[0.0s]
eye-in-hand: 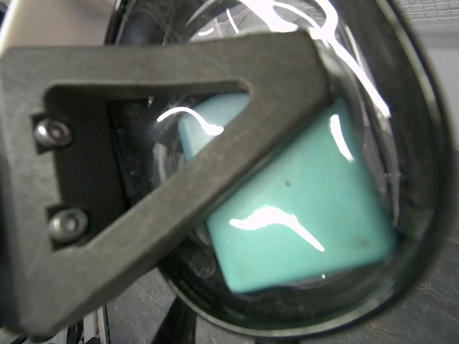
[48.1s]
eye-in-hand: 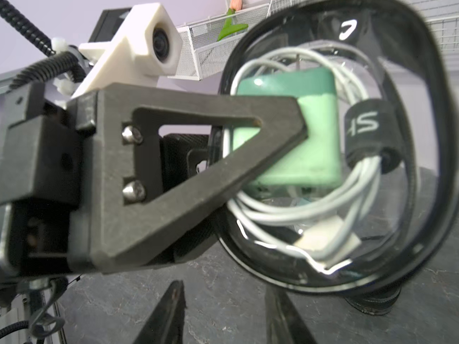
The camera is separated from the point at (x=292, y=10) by 0.09 m.
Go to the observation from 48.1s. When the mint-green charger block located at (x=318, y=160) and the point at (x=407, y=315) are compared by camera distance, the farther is the point at (x=407, y=315).
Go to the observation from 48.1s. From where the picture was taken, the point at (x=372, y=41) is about 0.08 m away.
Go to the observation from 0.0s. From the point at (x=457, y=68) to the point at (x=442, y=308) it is 0.37 m.
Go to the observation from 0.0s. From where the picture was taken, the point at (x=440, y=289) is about 0.33 m away.
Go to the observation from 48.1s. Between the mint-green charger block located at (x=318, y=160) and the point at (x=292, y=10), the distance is 0.06 m.
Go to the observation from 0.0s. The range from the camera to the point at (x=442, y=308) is 0.32 m.
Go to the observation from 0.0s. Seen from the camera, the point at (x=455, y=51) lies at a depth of 0.41 m.
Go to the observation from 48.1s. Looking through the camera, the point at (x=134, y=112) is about 0.08 m away.
